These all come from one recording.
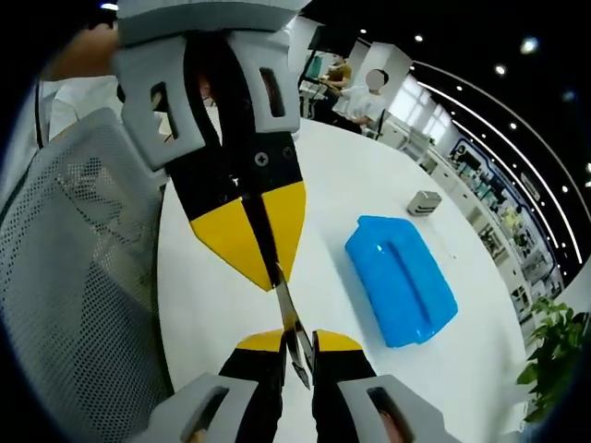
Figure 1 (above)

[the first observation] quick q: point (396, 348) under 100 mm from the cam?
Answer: nope
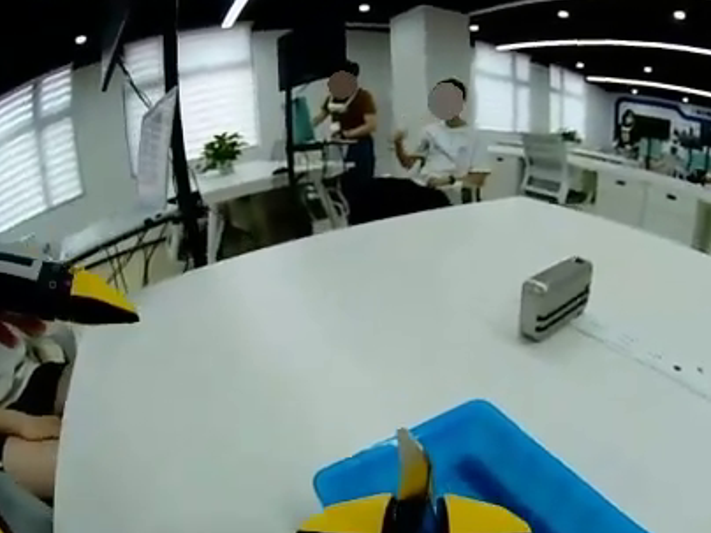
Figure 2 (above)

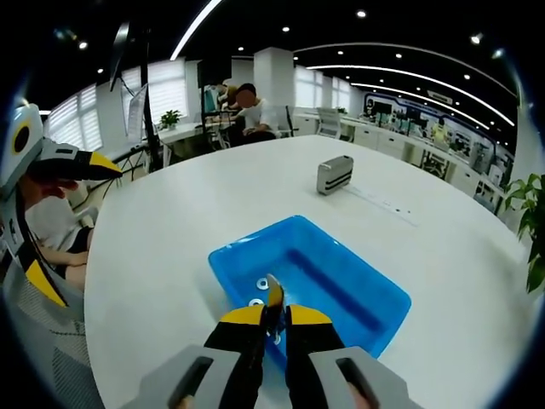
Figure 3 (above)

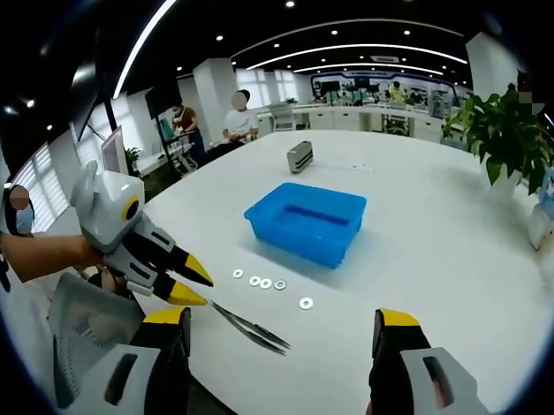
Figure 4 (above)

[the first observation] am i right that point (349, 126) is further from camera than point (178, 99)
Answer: yep
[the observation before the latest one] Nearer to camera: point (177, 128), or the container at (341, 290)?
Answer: the container at (341, 290)
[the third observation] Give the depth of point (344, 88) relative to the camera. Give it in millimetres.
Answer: approx. 4770 mm
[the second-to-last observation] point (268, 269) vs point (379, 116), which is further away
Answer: point (379, 116)
